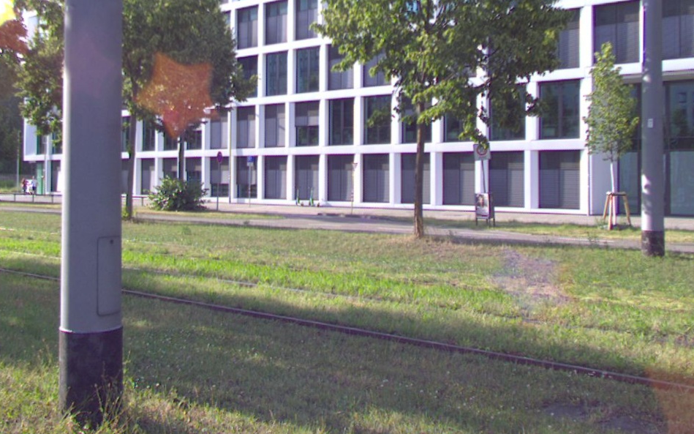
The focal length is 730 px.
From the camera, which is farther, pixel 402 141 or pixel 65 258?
pixel 402 141

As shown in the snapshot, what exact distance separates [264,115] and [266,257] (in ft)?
122

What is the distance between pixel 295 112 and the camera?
47.7 metres

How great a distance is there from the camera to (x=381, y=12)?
1410cm

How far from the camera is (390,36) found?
14.0 metres

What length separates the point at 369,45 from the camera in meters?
14.9

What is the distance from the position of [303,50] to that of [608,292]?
3998 cm

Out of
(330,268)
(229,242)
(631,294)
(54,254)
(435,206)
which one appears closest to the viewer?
(631,294)

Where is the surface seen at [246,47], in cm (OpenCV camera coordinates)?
(-705, -1152, 4988)

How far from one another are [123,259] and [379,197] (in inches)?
1288

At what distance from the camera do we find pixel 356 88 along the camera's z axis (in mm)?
44365

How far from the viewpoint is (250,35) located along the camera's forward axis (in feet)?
163

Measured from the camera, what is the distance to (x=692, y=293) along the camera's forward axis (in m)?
9.31

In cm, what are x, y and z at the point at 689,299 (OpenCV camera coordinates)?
(376, 87, 873)

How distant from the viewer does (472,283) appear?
9.89m

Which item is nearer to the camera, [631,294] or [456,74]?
[631,294]

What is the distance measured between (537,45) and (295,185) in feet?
116

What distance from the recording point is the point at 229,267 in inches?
435

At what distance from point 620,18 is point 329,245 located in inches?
1042

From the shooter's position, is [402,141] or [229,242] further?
[402,141]

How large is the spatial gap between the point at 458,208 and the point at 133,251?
28.7 meters

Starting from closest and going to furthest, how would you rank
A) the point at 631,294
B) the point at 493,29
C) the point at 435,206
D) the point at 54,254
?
the point at 631,294 → the point at 54,254 → the point at 493,29 → the point at 435,206

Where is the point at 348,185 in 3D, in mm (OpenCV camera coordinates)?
(13, -1905, 45453)
